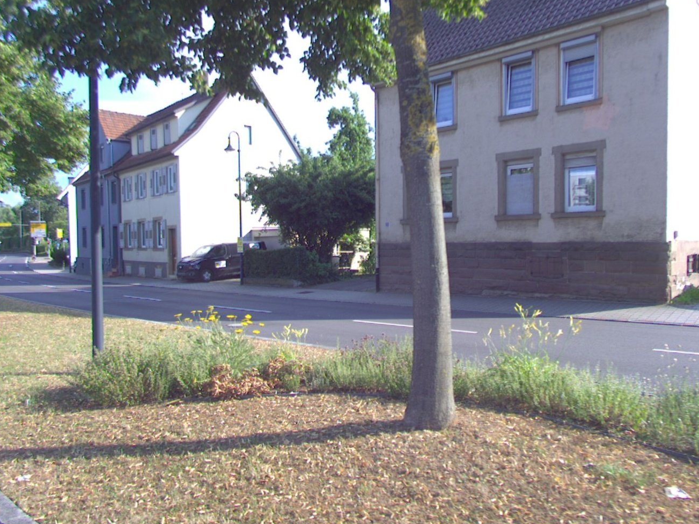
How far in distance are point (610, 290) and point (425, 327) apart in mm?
5851

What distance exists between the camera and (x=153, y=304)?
1721 centimetres

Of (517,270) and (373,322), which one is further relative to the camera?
(517,270)

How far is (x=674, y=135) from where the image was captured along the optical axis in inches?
516

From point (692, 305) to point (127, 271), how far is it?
32.0m

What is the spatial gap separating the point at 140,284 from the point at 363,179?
1419 centimetres

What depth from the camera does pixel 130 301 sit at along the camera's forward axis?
18675 millimetres

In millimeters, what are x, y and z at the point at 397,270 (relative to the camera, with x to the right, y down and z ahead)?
(1647, 282, 18382)

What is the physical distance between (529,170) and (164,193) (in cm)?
2164

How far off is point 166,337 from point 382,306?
26.8 feet

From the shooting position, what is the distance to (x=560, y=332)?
4572mm

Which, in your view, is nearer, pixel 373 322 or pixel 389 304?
pixel 373 322

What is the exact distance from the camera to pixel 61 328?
10.6m

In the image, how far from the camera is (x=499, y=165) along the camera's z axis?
51.6 feet

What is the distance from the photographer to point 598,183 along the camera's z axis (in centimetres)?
1393

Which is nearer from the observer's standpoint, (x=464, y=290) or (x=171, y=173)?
(x=464, y=290)

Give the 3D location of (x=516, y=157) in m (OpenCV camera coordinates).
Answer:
(4.79, -2.91, 15.36)

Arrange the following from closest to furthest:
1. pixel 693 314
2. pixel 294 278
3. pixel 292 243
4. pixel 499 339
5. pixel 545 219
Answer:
pixel 499 339 → pixel 693 314 → pixel 545 219 → pixel 294 278 → pixel 292 243

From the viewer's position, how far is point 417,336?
31.6ft

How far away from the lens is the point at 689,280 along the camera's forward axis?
1405 centimetres

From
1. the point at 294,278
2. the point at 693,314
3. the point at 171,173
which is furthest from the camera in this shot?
the point at 171,173

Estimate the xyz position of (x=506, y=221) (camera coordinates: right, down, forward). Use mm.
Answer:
(4596, -1137, 15657)

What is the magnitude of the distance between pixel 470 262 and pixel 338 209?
900 cm
